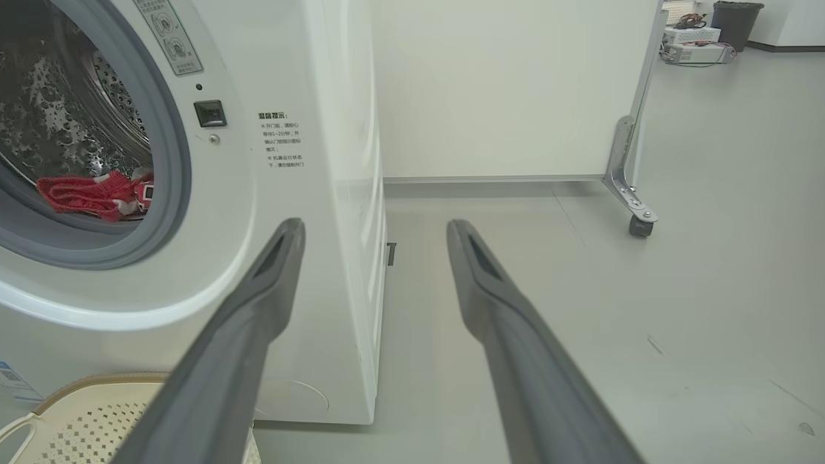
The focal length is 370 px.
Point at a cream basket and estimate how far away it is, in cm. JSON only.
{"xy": [72, 419], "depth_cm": 43.8}
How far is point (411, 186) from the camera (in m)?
1.044
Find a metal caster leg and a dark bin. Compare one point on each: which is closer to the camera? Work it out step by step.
Metal caster leg: pixel (633, 204), depth ≈ 80.5 cm
Dark bin: pixel (734, 21), depth ≈ 191.5 cm
Compare the depths: 80.5 < 191.5
Answer: metal caster leg
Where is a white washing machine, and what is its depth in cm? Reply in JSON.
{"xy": [302, 76], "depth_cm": 24.9}
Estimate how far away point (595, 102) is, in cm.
78.6
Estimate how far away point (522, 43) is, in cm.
73.8
